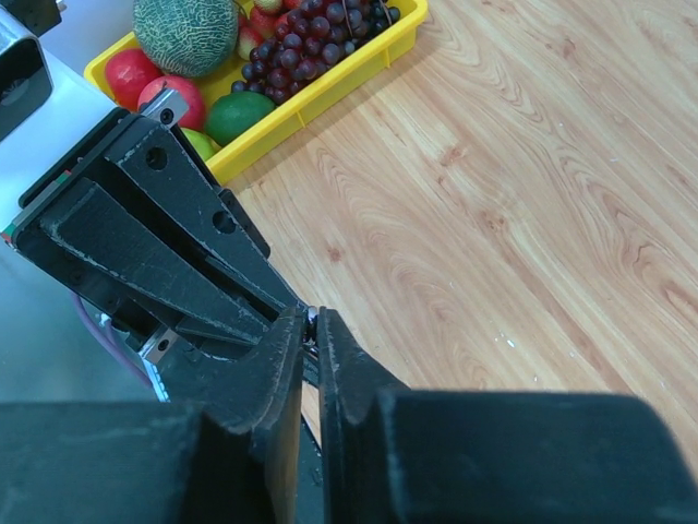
Between the surface at (468, 42) and the surface at (232, 254), which is further from where the shot was taken? Answer: The surface at (468, 42).
Let me know the depth of the surface at (556, 103). Answer: 52.7 cm.
How far is the surface at (359, 62) from me, looking through this camera? Answer: 51.1 cm.
What's the range from the camera to the surface at (541, 223)? Answer: 49.3 cm.
